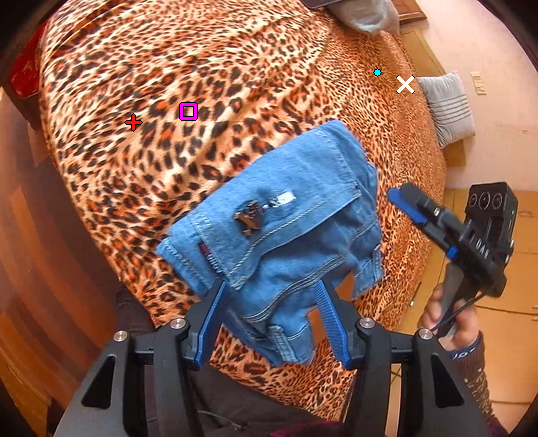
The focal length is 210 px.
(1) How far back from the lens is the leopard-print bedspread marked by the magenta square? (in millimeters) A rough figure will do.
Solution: 131 mm
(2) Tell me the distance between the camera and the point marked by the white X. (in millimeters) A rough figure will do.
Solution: 470 mm
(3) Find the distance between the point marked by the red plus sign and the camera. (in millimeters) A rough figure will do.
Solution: 108 mm
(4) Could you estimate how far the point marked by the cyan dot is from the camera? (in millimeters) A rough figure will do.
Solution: 322 mm
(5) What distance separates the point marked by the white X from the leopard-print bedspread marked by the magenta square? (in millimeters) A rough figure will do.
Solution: 753 mm
